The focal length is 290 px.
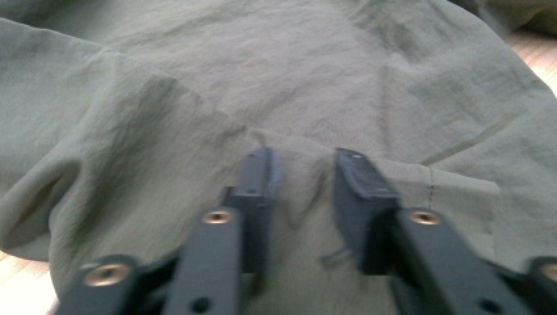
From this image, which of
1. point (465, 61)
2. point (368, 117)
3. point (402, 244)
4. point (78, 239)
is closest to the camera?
point (402, 244)

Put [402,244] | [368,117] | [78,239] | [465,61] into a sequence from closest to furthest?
[402,244] < [78,239] < [368,117] < [465,61]

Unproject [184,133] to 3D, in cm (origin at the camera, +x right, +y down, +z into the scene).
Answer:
(-3.3, -0.9, 10.0)

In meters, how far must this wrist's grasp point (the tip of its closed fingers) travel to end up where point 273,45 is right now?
0.083

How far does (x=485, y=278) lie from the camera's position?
52 mm

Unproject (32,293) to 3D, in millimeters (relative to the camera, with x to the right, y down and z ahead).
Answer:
(-72, 40, 83)

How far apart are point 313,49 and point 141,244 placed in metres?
0.122

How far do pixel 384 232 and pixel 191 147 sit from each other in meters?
0.067

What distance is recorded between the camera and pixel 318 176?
97 millimetres

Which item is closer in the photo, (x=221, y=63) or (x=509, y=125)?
(x=509, y=125)

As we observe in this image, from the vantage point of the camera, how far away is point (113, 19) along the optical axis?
17.0 centimetres

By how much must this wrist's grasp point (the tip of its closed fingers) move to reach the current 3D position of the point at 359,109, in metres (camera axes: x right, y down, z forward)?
(0.023, -0.027, 0.002)

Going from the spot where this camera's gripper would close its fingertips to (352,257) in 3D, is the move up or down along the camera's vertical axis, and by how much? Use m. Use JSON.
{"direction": "down", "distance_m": 0.022}

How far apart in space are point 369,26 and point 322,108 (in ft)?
0.256

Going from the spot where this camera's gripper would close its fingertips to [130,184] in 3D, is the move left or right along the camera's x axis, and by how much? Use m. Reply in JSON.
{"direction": "left", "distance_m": 0.057}

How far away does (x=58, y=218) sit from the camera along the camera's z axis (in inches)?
3.32

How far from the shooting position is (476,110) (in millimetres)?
124

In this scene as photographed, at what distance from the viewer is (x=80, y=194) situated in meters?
0.085

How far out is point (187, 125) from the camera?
102 mm

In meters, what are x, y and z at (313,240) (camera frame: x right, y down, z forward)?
(0.011, 0.025, 0.087)

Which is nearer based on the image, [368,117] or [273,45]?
[368,117]

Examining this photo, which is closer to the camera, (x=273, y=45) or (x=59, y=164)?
(x=59, y=164)

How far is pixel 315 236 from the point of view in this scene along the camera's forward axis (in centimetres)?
8.8

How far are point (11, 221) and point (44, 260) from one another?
0.015 metres

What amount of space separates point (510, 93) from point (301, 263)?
0.410ft

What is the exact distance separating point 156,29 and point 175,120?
0.308ft

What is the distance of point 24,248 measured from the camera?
0.280 ft
